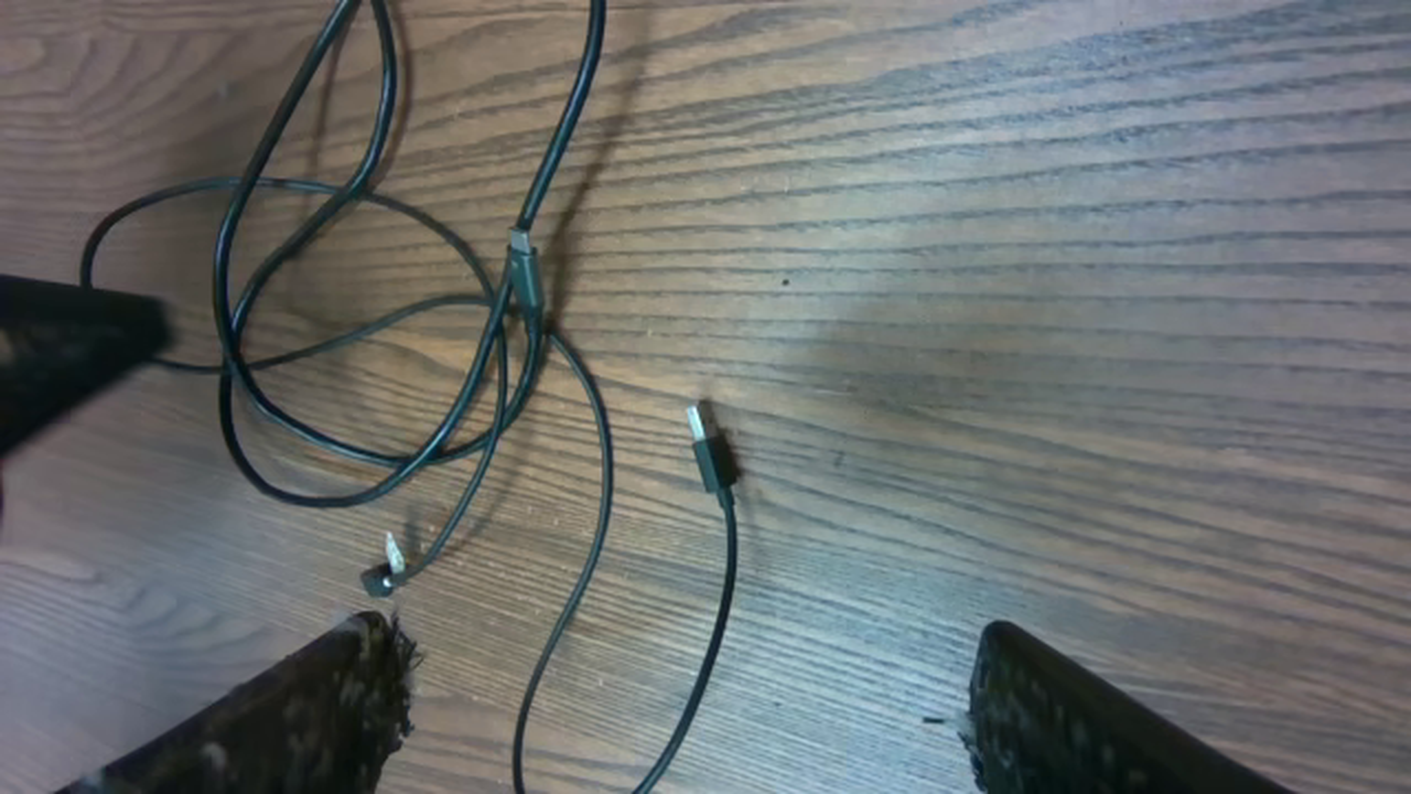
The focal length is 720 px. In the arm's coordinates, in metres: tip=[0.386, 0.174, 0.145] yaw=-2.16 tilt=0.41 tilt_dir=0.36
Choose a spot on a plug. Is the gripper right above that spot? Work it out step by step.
Plug: at (706, 451)
Spot straight below the gripper: (858, 416)
Error right in the picture ~ -0.050 m
Error up in the picture ~ -0.015 m
Picture right, in the arm's axes = (cos(yaw), sin(yaw)) = (cos(-2.16), sin(-2.16)) = (-0.556, -0.831)
Picture up, in the arm's axes = (-sin(yaw), cos(yaw)) = (0.831, -0.556)
Move = error right * picture right + error up * picture up = -0.050 * (-0.556, -0.831) + (-0.015) * (0.831, -0.556) = (0.015, 0.050) m
Goal = tip + move = (0.386, 0.174) + (0.015, 0.050) = (0.401, 0.224) m
Length of the move = sqrt(0.015**2 + 0.050**2) = 0.052 m
Lined up (within 0.02 m)? 0.052 >= 0.02, so no
